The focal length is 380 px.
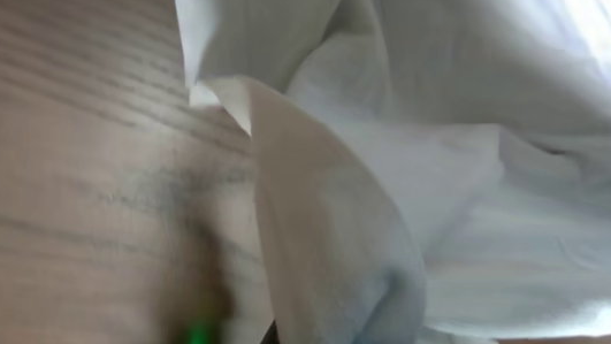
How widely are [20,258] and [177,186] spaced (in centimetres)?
9.4

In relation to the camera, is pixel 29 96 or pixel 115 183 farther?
pixel 115 183

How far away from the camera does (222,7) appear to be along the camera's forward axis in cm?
15.1

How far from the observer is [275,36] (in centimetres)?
16.0

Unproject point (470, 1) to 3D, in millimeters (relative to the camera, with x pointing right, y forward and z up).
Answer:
(72, 165, 75)

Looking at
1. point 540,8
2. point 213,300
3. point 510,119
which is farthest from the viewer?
point 213,300

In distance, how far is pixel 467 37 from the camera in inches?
6.79

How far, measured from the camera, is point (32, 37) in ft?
0.479

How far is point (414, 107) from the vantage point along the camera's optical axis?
185 mm

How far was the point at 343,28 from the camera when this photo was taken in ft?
0.534

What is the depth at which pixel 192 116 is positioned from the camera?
0.569ft

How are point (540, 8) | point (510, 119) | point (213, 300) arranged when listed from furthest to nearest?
point (213, 300)
point (510, 119)
point (540, 8)

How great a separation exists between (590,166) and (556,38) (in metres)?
0.082

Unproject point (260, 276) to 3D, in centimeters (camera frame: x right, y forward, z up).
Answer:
(-2.8, 23.4, -6.6)

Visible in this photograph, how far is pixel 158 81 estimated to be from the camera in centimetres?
16.3

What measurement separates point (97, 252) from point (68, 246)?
0.014m

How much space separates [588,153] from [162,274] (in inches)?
10.01

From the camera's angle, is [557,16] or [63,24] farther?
[557,16]

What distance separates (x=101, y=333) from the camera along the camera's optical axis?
235 millimetres

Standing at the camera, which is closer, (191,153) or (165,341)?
(191,153)

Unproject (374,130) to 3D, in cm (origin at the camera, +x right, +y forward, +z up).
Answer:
(3.4, 18.7, 2.1)

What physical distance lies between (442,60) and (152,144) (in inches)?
5.60

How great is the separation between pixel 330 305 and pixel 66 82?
0.484 feet
